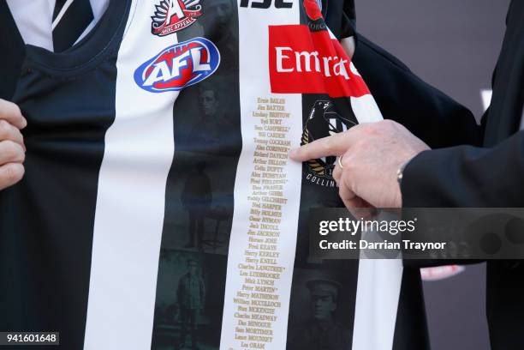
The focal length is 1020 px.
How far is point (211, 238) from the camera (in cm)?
115.4
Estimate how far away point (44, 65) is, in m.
1.109
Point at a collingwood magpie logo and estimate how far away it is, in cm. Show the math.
Location: (321, 129)
Endpoints: (319, 184), (326, 100)
Apparent size = √((326 - 319)² + (184 - 100)²) = 84 px
Actual size ≈ 9.7 cm
Distance from the camera = focal length · actual size / apparent size = 1020 · 9.7 / 84 = 117.8 cm
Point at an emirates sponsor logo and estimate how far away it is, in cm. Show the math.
Location: (311, 63)
Endpoints: (270, 45), (368, 90)
Apparent size = √((368 - 270)² + (90 - 45)²) = 108 px
Actual size ≈ 12.6 cm
Distance from the camera = focal length · actual size / apparent size = 1020 · 12.6 / 108 = 119.0 cm
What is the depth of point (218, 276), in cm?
115.2
